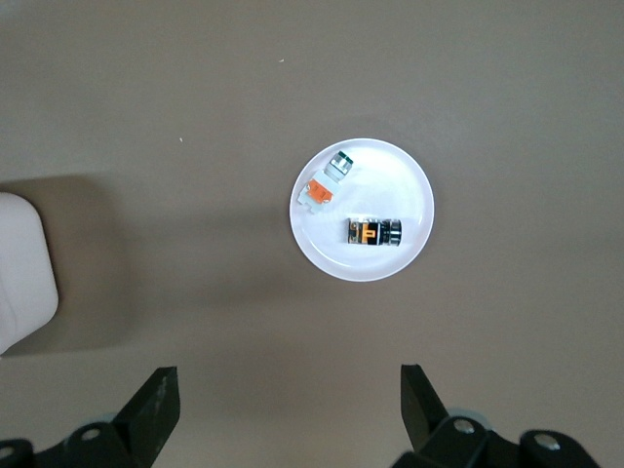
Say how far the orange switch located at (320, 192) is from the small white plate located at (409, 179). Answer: 0.117 meters
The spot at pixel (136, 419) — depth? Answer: 0.114 meters
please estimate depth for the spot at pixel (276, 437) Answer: 0.564 meters
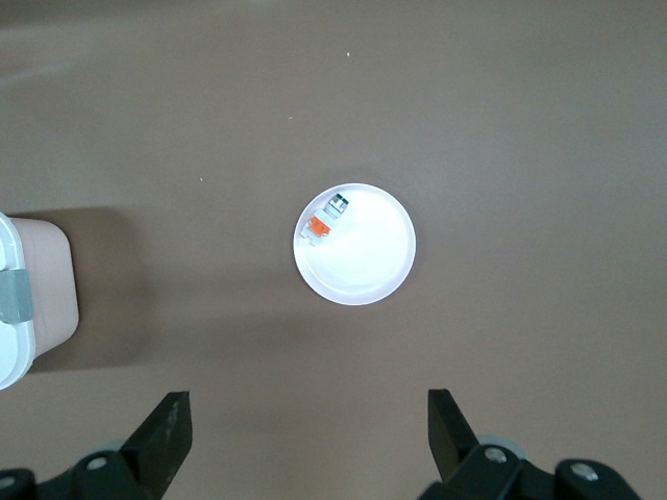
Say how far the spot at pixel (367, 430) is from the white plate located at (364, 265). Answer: 0.269 meters
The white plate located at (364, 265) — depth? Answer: 0.626 meters
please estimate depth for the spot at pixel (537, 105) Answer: 0.606 meters
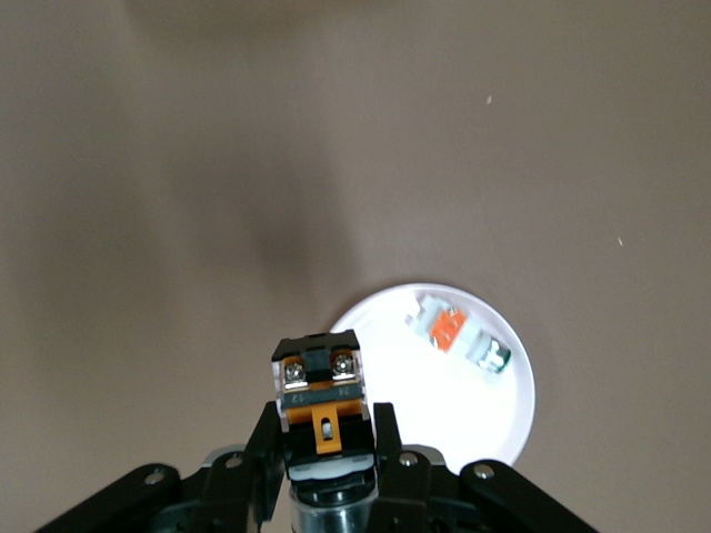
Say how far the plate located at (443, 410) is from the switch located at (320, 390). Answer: 0.258 meters
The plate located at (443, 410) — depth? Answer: 0.366 meters
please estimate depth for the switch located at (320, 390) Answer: 0.136 meters
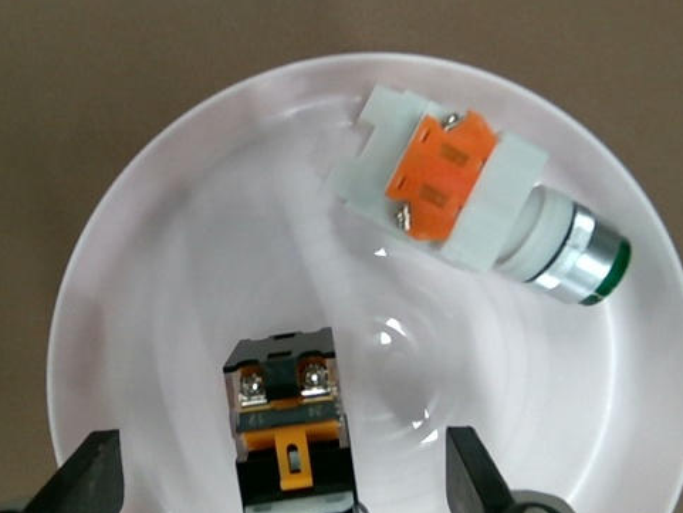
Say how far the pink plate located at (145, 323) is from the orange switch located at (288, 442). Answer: 0.058 meters
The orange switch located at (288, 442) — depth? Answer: 0.140 meters
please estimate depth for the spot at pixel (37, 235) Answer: 0.165 meters
